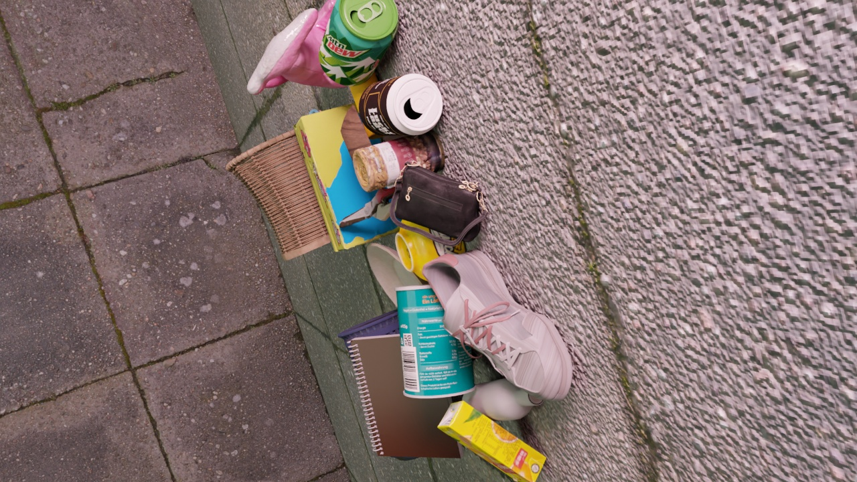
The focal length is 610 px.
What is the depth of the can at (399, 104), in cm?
77.0
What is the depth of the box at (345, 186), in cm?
99.1
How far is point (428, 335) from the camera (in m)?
0.786
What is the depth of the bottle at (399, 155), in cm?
89.2
